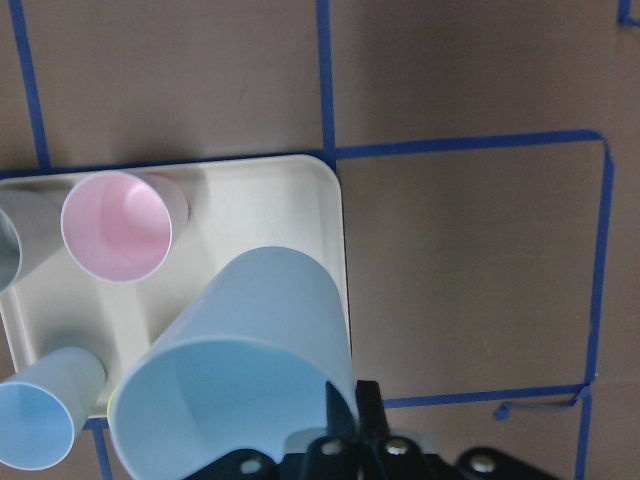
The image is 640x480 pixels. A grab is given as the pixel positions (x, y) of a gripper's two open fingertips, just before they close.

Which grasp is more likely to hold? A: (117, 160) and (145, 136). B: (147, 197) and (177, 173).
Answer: B

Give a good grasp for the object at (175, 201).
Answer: [[150, 198], [178, 174]]

